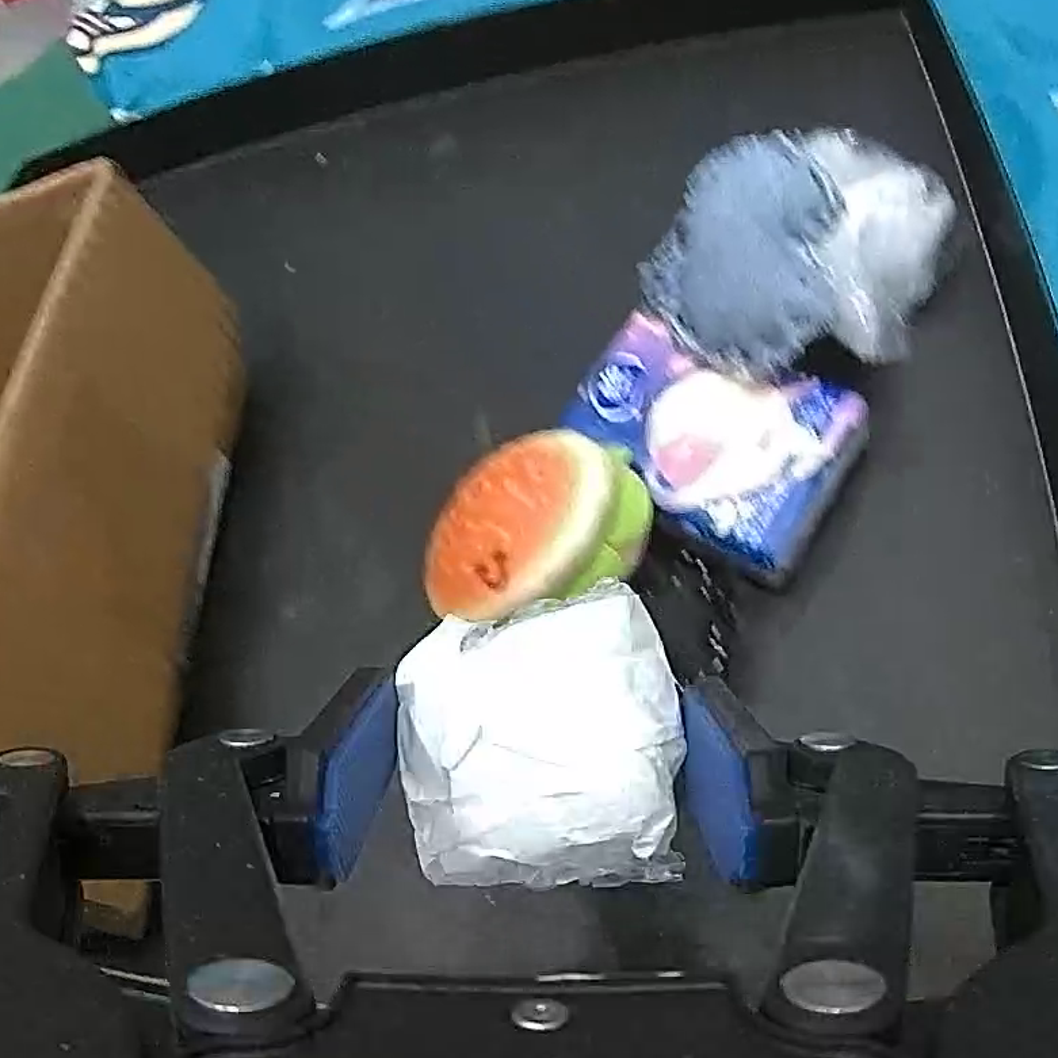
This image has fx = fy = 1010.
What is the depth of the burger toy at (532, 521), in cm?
24.9
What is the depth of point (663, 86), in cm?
36.3
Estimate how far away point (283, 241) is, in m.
0.378
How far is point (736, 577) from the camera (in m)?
0.251
